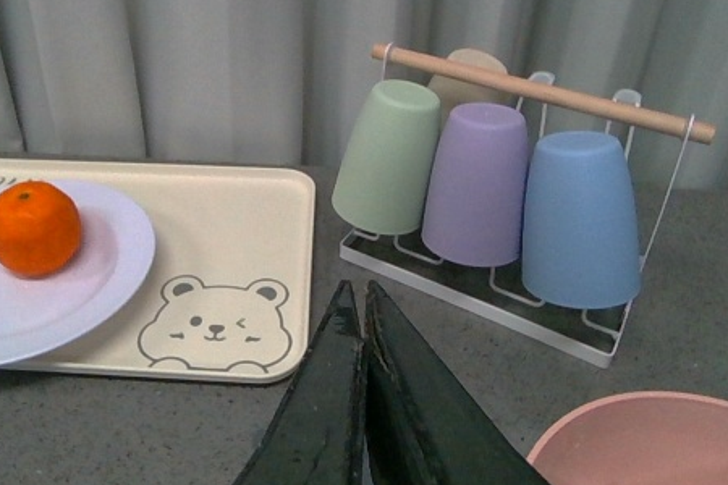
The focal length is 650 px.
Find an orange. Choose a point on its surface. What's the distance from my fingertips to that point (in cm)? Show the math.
Where the fingertips would meet: pixel (339, 296), depth: about 10.0 cm
Orange: pixel (34, 227), depth: about 50.6 cm
Ahead = object depth - fingertip depth = 50.6 - 10.0 = 40.6 cm
Right of the fingertips: about -20.8 cm
Down from the fingertips: about 3.7 cm
Total distance = sqrt(ahead^2 + right^2 + down^2) = sqrt(40.6^2 + (-20.8)^2 + 3.7^2) = 45.8 cm
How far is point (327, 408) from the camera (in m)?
0.07
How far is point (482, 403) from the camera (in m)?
0.44
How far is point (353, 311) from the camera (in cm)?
9.2
